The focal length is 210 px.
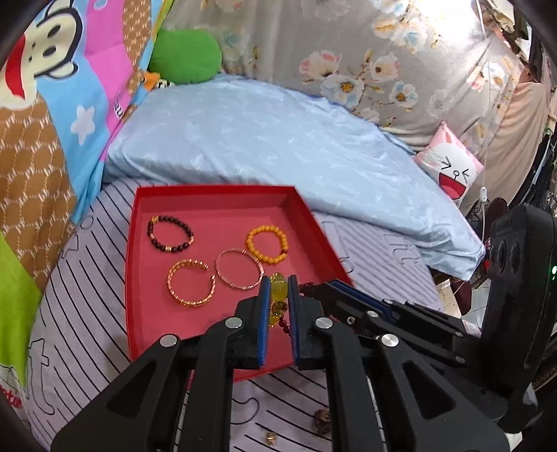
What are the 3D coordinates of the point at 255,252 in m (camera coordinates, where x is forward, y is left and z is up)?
(0.282, 0.030, -0.034)

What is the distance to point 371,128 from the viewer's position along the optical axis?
3.117 feet

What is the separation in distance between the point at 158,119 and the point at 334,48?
0.845 meters

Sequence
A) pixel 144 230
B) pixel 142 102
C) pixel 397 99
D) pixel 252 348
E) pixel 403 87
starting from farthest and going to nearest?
pixel 397 99 > pixel 403 87 > pixel 142 102 > pixel 144 230 > pixel 252 348

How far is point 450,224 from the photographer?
575mm

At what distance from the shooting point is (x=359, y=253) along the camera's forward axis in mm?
351

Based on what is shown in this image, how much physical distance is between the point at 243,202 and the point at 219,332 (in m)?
0.270

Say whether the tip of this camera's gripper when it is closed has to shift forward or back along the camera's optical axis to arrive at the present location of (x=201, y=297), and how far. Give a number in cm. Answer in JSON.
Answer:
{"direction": "forward", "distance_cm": 9.0}

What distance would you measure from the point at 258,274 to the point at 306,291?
12.3 centimetres

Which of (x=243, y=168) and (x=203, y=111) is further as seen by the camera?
(x=203, y=111)

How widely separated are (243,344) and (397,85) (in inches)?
48.69

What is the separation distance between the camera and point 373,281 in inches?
12.50

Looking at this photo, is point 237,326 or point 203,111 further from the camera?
point 203,111

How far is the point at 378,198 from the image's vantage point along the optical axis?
1.514ft

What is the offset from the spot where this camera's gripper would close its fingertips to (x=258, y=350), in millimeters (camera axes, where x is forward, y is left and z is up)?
(-66, 7, -8)

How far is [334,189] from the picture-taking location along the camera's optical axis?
41.5 centimetres

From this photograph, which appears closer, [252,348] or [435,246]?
[252,348]

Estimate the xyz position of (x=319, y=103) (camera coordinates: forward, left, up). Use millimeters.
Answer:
(886, -193, 584)

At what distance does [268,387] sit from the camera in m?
0.173

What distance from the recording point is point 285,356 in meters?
0.202

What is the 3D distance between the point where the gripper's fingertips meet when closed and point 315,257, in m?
0.174

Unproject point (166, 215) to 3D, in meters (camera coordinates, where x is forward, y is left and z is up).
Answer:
(0.277, 0.160, 0.016)

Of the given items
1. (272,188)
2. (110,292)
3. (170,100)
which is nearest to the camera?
(110,292)

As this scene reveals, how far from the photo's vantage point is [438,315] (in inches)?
4.57

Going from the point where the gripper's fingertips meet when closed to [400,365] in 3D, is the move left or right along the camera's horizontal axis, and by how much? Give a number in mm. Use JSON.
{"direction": "right", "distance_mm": 39}

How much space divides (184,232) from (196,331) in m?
0.134

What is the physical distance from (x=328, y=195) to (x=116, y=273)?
364 mm
